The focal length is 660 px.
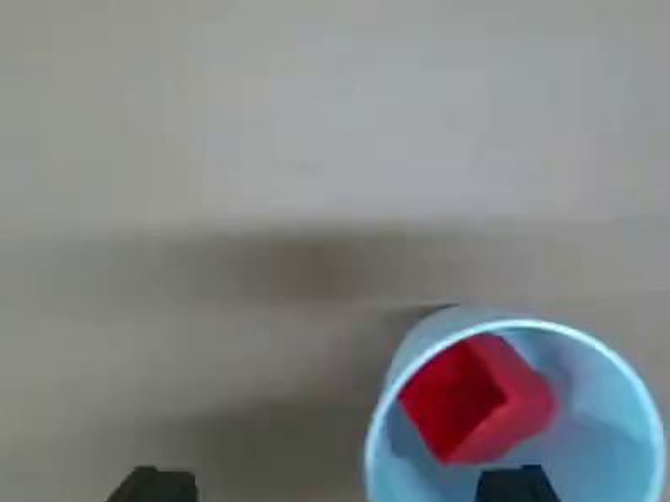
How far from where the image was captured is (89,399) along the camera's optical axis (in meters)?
0.248

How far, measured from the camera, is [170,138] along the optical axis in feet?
0.787

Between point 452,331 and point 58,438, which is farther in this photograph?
point 58,438

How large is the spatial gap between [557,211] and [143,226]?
0.496ft

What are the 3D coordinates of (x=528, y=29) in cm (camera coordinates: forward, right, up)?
(23.3, 6.9, 7.9)

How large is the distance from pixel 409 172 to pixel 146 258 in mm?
100

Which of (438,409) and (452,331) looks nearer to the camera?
(452,331)

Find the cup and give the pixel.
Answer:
[514,455]

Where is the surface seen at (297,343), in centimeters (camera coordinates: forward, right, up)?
(24.5, -1.4, -3.4)

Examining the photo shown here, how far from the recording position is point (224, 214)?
24.2 centimetres

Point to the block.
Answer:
(472, 396)

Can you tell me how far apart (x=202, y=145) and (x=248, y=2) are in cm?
5.2

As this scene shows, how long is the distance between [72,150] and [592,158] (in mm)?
188

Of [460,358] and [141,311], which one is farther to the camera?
[141,311]

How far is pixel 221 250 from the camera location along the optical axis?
0.243 m

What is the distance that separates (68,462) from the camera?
0.250m

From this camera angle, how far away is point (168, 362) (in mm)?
246

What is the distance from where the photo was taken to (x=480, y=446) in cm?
19.6

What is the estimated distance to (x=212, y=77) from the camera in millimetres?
238
